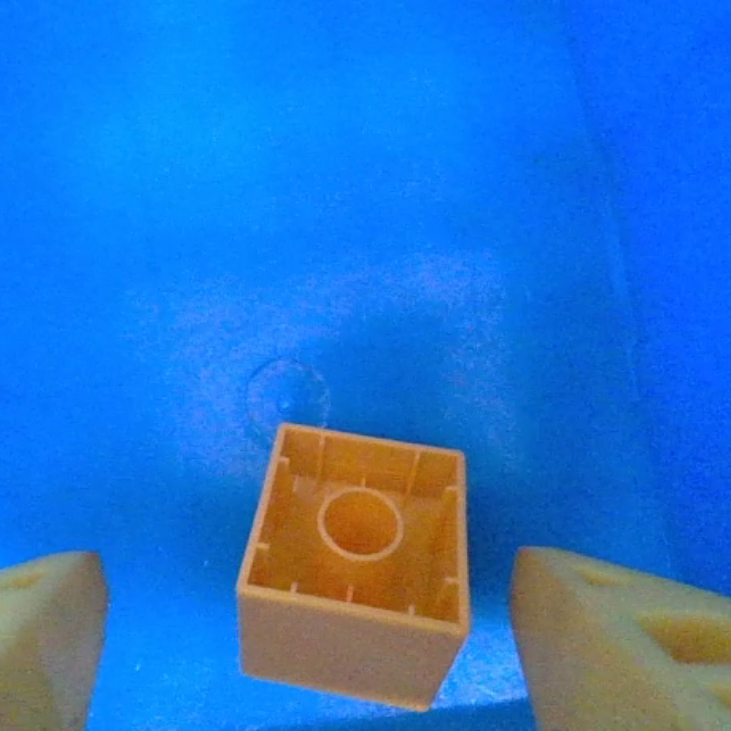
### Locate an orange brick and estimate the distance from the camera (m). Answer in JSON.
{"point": [356, 580], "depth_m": 0.090}

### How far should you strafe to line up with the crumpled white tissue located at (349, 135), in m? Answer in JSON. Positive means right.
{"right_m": null}

